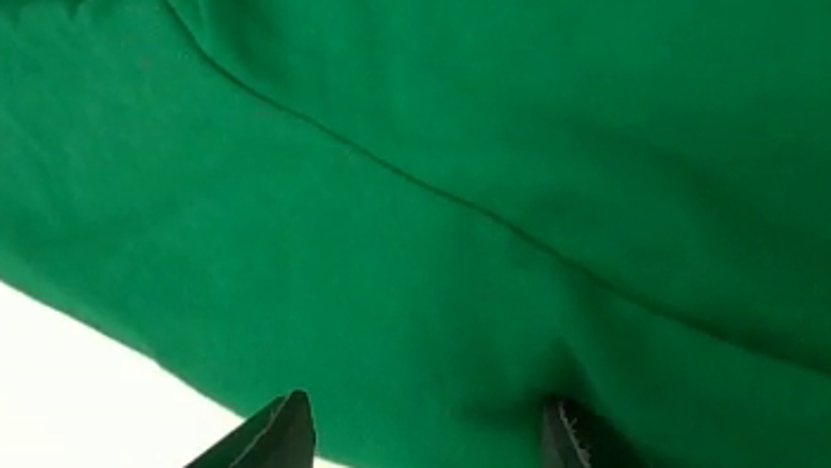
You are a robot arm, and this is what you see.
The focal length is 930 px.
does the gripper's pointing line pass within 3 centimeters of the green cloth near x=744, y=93 no
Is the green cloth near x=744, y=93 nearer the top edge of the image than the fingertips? yes
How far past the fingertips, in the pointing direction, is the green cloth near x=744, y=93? 21 millimeters
